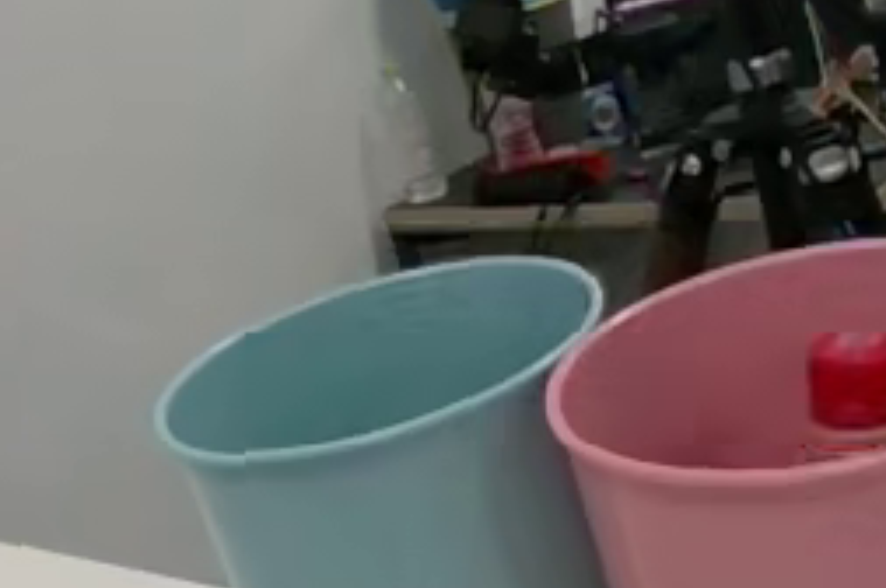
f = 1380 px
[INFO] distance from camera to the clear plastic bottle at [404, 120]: 205 centimeters
